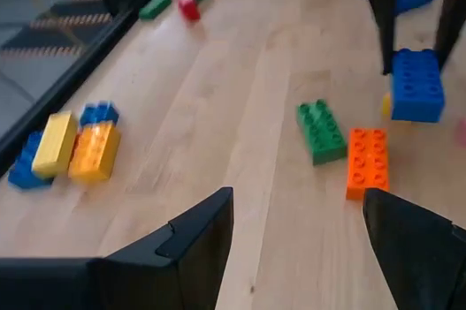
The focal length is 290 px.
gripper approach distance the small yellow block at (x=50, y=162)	14.7 cm.
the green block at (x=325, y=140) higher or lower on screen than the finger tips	Higher.
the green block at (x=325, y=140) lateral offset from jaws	Right by 3.8 cm.
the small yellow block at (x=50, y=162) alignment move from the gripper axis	Left by 21.5 cm, down by 4.0 cm.
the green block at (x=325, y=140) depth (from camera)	25.7 cm.
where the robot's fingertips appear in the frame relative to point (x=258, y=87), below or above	Below.
